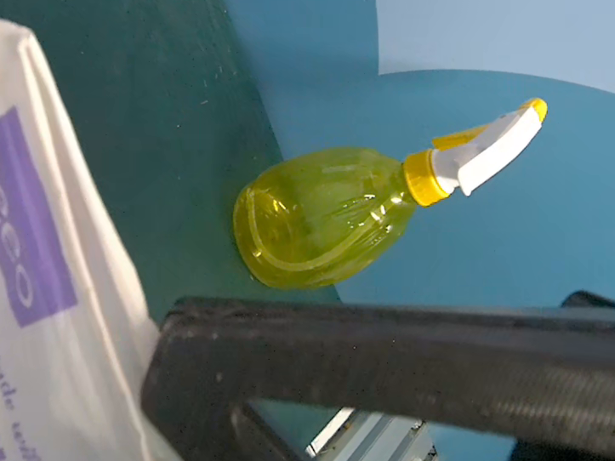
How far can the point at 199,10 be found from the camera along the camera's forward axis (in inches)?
17.11

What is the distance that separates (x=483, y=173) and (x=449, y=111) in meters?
0.147

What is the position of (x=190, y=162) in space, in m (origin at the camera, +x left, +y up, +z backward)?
(0.084, 0.044, -0.393)

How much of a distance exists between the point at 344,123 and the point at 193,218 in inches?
7.55

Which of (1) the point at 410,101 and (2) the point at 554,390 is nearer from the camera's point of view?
(2) the point at 554,390

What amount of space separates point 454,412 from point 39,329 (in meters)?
0.064

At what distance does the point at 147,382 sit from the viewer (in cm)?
8.5

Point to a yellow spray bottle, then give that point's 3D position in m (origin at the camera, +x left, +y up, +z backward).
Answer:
(322, 217), at (-0.006, 0.008, -0.398)

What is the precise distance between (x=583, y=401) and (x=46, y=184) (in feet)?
0.252

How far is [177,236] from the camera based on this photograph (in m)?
0.368

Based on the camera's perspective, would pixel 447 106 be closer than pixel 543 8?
No

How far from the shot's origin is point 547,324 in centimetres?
8.6

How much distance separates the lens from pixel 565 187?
480 millimetres

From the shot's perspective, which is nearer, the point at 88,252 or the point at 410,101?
the point at 88,252

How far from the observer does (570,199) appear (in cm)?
48.1

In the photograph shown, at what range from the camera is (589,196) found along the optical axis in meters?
0.475

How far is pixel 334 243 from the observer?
1.311 feet

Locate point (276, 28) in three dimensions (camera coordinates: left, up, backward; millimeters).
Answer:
(31, 169, -511)
